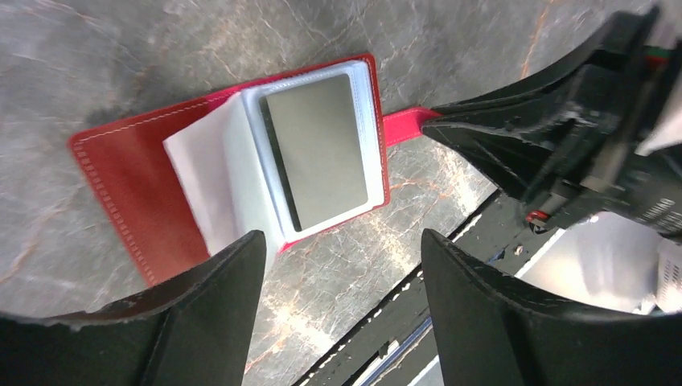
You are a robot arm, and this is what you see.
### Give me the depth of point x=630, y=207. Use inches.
About 5.8 inches.

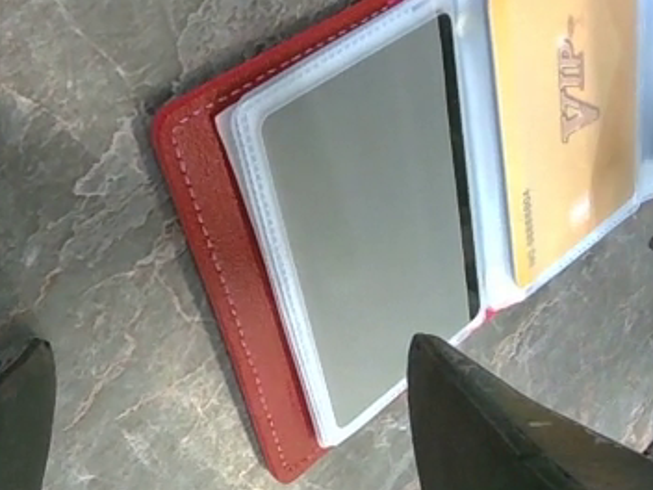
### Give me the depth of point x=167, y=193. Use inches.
About 6.1 inches.

